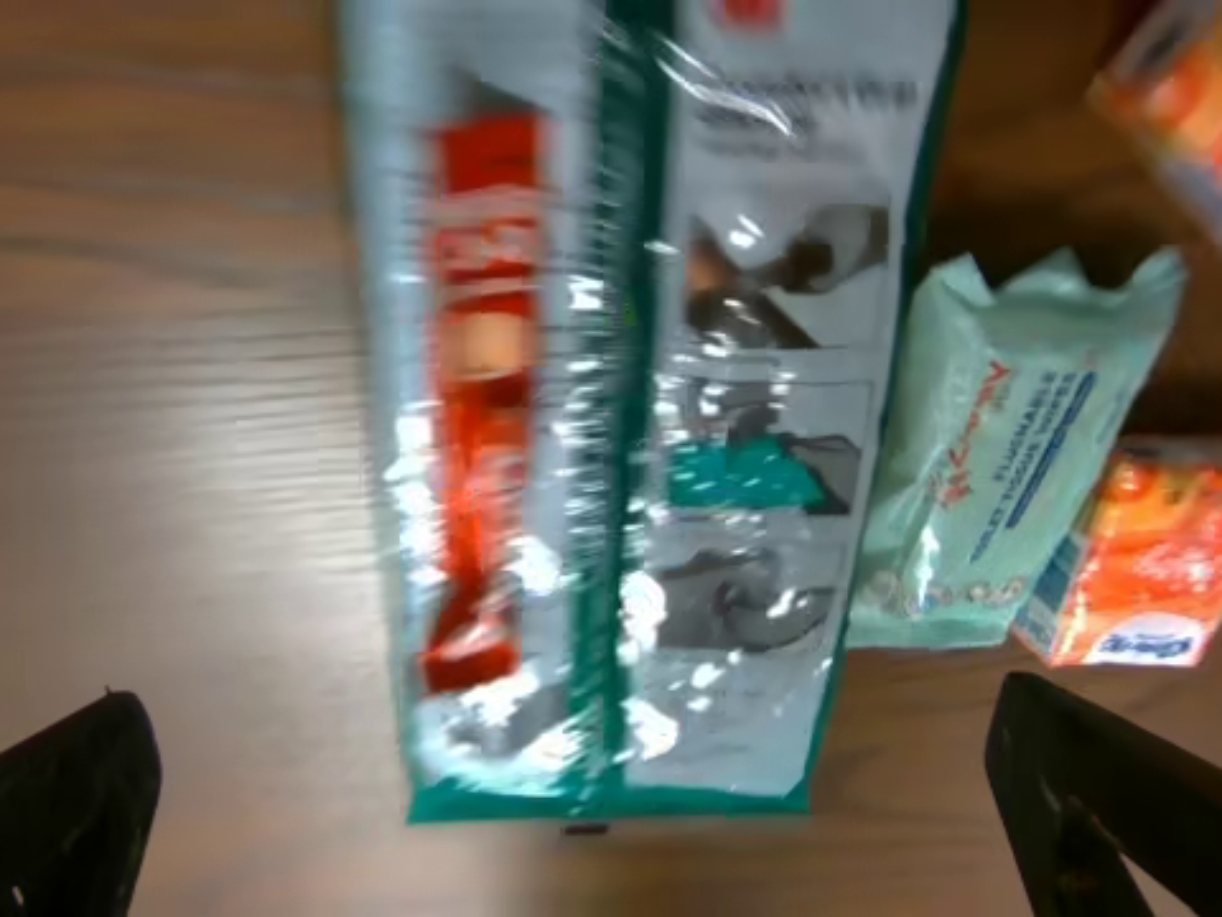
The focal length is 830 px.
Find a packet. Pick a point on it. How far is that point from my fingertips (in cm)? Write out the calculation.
Where the fingertips would meet: at (553, 758), depth ≈ 9.5 cm
Packet: at (637, 406), depth ≈ 21.5 cm
Forward = object depth − fingertip depth = 21.5 − 9.5 = 12.0 cm
Right of the fingertips ≈ 2.2 cm
Down from the fingertips ≈ -4.7 cm
Distance = √(forward² + right² + down²) = √(12.0² + 2.2² + (-4.7)²) = 13.1 cm
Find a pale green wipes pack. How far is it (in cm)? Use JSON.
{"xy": [1011, 436], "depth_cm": 21.6}
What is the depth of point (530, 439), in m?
0.217
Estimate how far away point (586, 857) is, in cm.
31.6
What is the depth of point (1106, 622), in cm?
25.4
